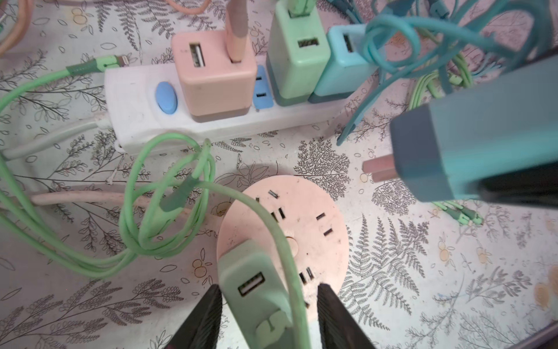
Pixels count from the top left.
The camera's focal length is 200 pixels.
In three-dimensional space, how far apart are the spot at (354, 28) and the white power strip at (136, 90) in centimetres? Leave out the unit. 14.6
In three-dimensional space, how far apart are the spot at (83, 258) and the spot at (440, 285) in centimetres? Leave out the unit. 31.8
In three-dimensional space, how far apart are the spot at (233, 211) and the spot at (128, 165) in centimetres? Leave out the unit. 8.8
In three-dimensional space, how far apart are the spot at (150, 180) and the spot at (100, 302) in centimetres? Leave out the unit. 8.4
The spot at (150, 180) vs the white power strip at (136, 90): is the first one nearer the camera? no
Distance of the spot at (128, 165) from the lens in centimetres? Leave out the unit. 14.8
